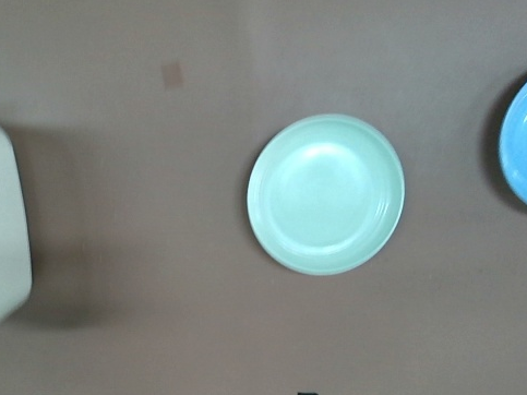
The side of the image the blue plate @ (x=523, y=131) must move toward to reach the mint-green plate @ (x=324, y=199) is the left.
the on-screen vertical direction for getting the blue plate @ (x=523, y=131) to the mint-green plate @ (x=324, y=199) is down
